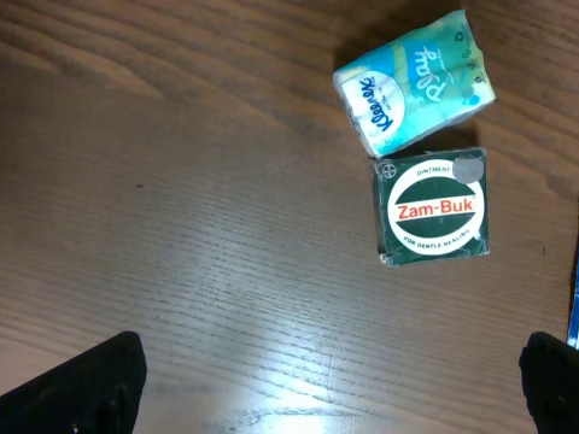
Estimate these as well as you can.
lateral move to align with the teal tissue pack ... right: 4.4 centimeters
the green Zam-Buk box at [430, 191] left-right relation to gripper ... right
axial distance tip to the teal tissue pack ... 14.1 centimeters
